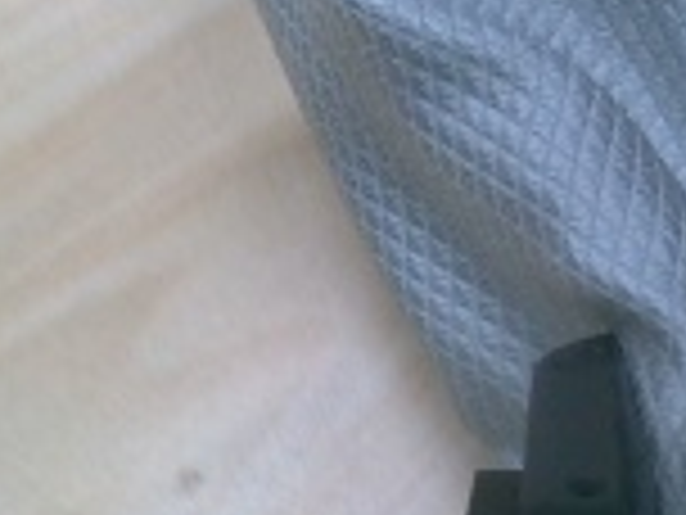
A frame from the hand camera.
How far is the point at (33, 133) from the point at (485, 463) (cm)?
About 8.7 cm.
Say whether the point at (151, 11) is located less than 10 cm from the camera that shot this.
No.
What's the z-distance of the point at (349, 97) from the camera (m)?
About 0.105 m.
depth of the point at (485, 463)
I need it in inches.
About 5.5 in.
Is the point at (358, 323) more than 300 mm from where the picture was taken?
No.
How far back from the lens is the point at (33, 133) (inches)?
About 6.6 in.
